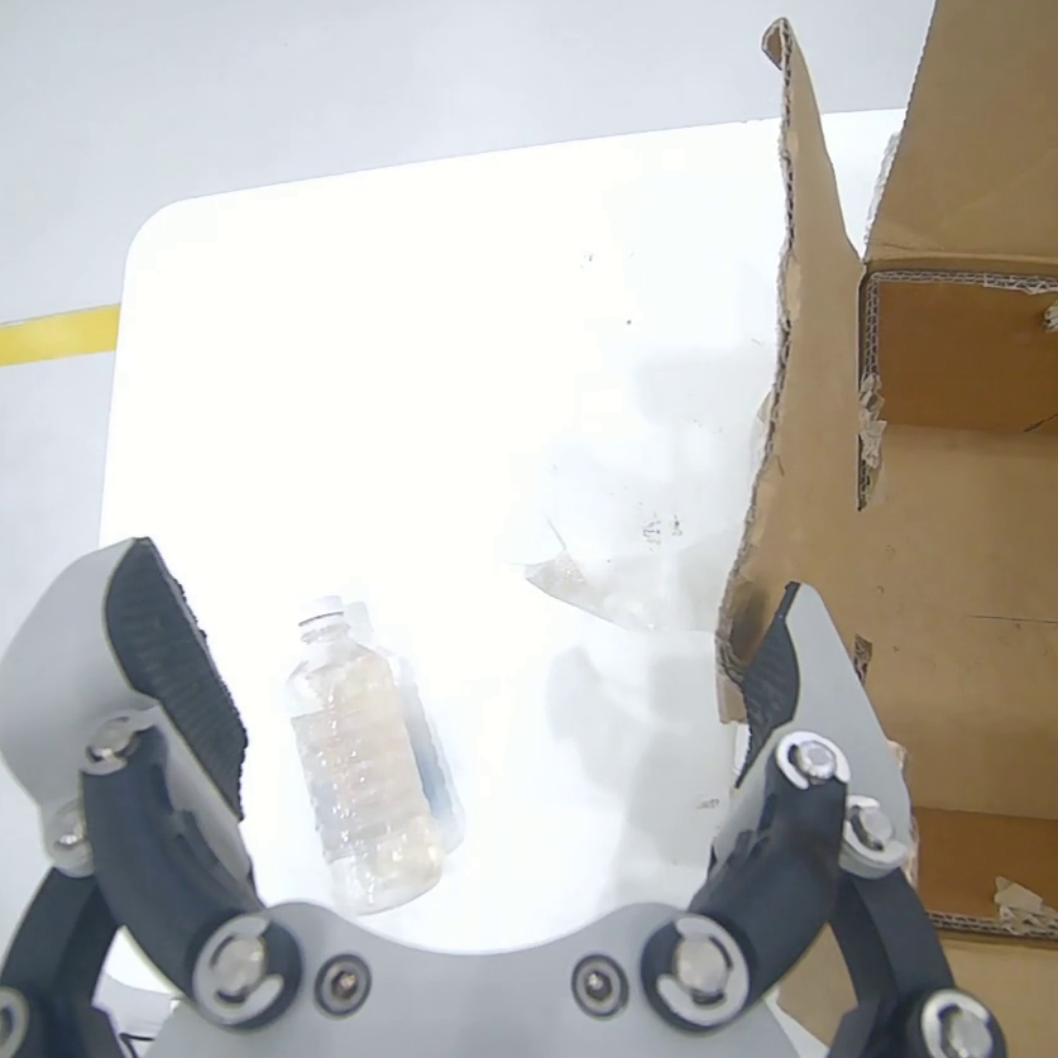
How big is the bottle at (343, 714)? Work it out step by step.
Actual size ≈ 18.7 cm
Endpoints: (312, 605), (399, 904)
Apparent size = √((399 - 312)² + (904 - 605)²) = 311 px
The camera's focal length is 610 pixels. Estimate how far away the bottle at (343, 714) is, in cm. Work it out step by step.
Distance = focal length × actual size / apparent size = 610 × 18.7 / 311 = 36.7 cm
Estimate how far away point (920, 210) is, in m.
0.201
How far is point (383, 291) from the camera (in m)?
0.434
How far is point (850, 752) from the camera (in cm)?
9.1
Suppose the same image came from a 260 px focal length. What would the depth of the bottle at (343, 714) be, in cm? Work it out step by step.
Distance = focal length × actual size / apparent size = 260 × 18.7 / 311 = 15.6 cm
